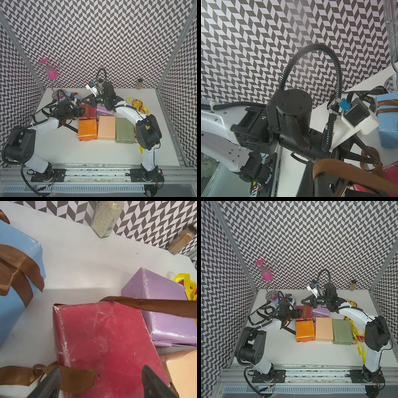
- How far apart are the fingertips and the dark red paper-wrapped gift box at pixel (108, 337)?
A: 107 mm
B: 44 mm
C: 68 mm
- B
